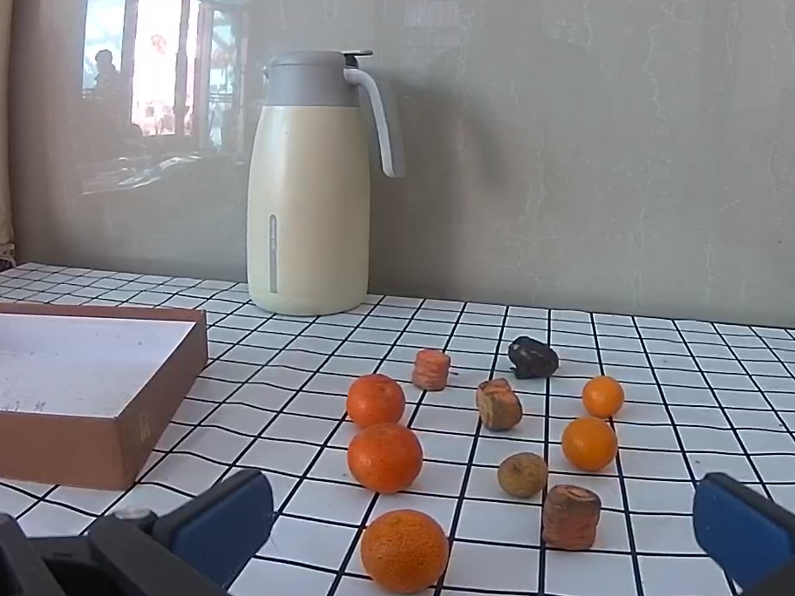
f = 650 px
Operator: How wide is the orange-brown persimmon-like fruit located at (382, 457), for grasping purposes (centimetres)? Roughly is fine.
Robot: I'd put it at 4 cm.
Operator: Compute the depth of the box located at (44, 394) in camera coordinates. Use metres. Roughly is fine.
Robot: Close to 0.42 m.
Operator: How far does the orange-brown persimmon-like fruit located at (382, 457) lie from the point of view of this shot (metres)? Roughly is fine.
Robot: Close to 0.35 m.
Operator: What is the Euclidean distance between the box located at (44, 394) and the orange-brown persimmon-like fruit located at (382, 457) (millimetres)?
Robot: About 297 mm, straight-line.
